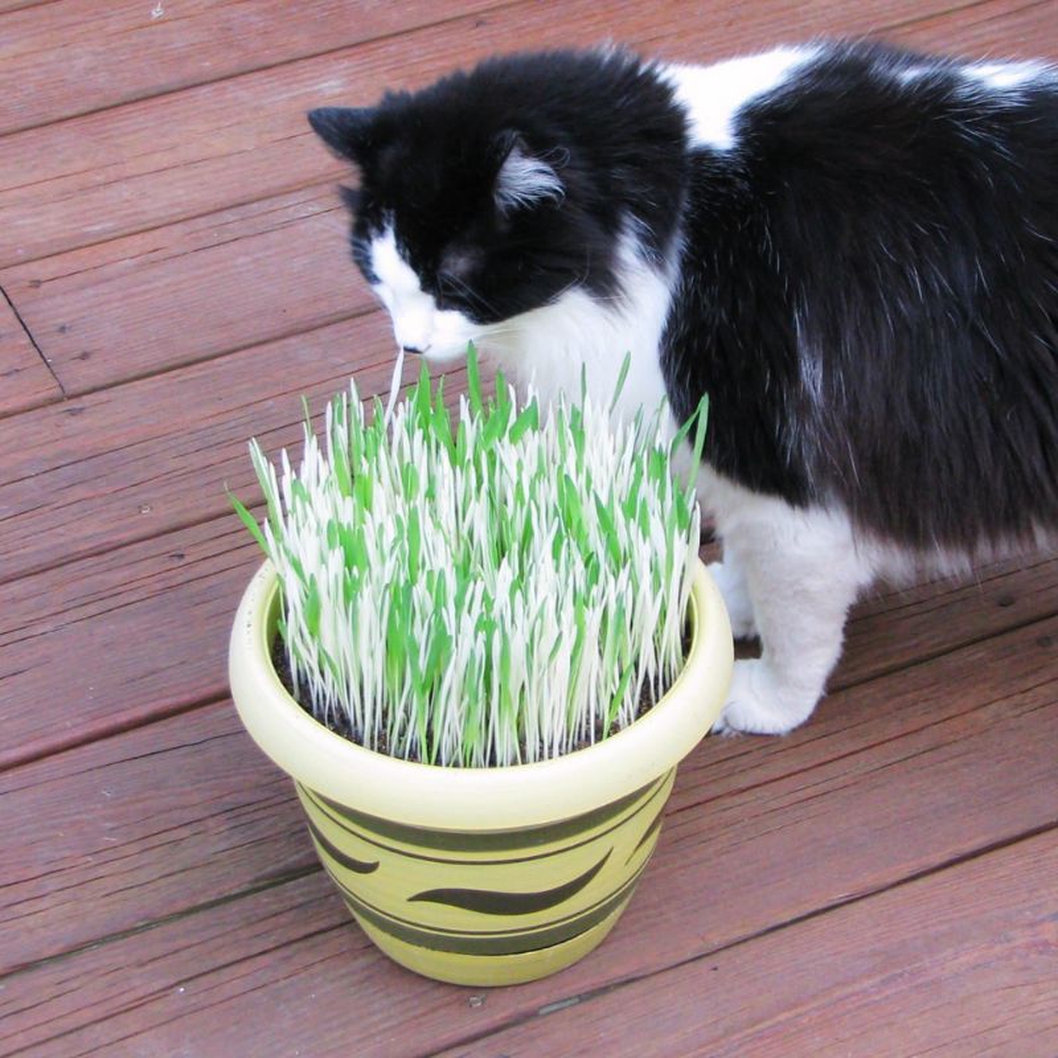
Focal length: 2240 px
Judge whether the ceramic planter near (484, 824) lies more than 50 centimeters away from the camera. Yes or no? Yes
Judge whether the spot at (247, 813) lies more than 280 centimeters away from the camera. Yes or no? No
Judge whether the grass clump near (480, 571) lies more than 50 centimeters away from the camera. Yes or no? Yes
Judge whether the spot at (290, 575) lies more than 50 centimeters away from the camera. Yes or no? Yes
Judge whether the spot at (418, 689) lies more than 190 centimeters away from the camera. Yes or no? No
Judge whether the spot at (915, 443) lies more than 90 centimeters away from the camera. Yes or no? Yes
